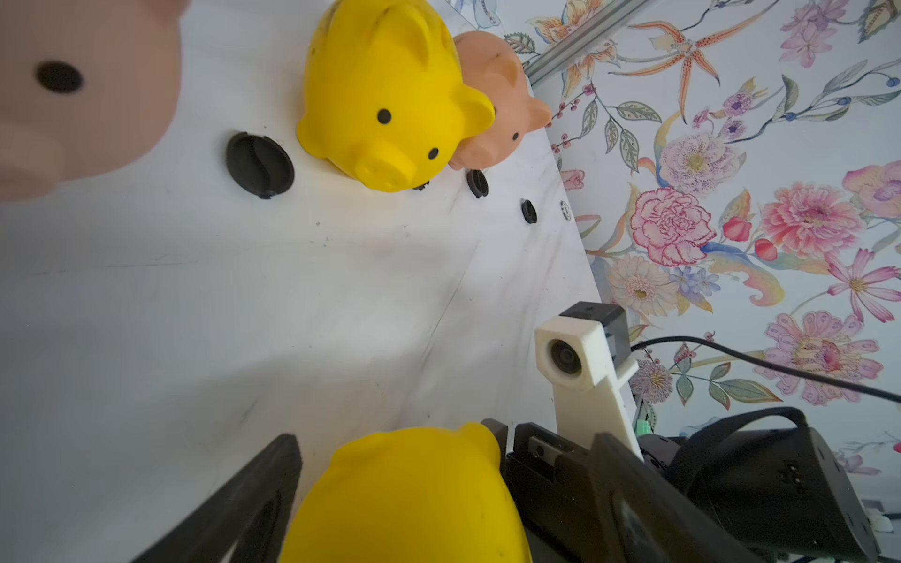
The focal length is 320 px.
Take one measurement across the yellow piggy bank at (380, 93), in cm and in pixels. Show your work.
True size ~ 11.0 cm
Edge pixels: (312, 155), (448, 32)
Size in the image = sqrt((448 - 312)**2 + (155 - 32)**2) = 183 px
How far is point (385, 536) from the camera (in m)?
0.10
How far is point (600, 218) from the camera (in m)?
0.71
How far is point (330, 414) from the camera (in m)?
0.18
